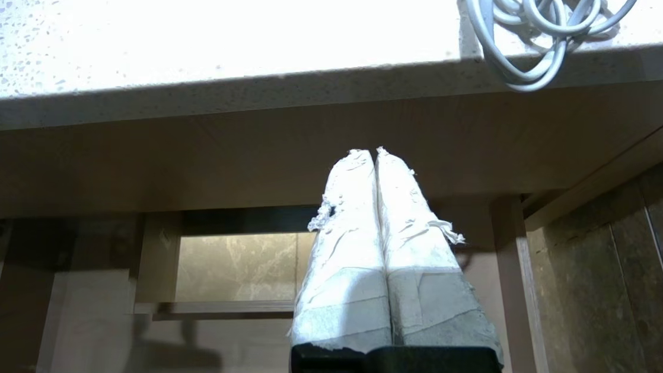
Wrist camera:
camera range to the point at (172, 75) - 252 mm
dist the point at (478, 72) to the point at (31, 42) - 314 mm
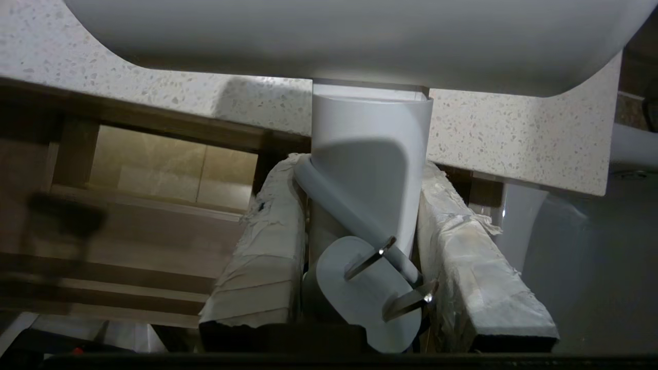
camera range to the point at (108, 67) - 282 mm
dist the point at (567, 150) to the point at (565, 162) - 14 mm
